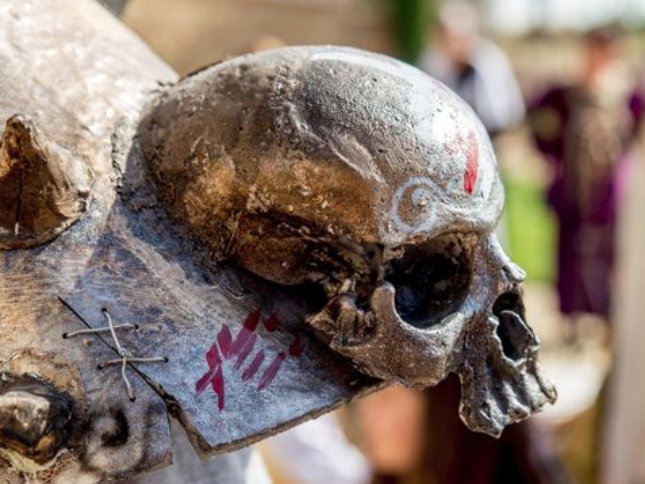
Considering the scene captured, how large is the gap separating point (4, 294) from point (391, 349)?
0.72 ft

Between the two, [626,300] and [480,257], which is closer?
[480,257]

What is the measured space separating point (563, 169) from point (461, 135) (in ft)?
14.8

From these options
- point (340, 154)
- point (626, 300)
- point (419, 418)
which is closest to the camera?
point (340, 154)

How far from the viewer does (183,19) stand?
7.55 meters

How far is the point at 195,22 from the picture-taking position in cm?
763

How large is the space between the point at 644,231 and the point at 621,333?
0.83ft

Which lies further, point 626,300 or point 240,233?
point 626,300

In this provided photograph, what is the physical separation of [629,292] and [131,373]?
206 cm

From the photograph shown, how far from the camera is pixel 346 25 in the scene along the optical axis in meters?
9.60

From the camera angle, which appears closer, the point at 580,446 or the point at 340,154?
the point at 340,154

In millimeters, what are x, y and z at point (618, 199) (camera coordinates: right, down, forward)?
(1344, -193, 4788)

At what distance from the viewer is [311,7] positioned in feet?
29.3

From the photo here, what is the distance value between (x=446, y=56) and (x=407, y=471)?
11.8 ft

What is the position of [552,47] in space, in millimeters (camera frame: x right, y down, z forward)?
(3935, -3323, 18074)

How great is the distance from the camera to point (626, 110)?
5.20m

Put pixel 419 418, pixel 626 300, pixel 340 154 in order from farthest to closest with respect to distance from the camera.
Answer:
pixel 626 300
pixel 419 418
pixel 340 154

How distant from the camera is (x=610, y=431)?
2433mm

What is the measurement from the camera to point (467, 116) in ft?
2.08

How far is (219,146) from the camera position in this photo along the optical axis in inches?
24.4

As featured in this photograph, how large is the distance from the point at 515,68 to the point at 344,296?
17.7m

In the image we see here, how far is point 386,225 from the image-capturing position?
1.95 ft

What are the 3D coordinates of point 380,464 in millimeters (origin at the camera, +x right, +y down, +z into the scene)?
(113, 433, 2078)
